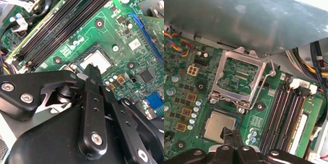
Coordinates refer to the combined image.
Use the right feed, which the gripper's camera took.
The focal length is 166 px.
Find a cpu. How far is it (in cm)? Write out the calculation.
Pixel: (217, 128)
Edge pixels: (215, 140), (223, 114)
Apparent size = √((223 - 215)² + (140 - 114)²) = 27 px
Real size ≈ 3.3 cm
Distance = focal length · real size / apparent size = 166 · 3.3 / 27 = 20.3 cm
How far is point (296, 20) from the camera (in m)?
0.077
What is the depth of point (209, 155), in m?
0.105
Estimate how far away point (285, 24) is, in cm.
8.6
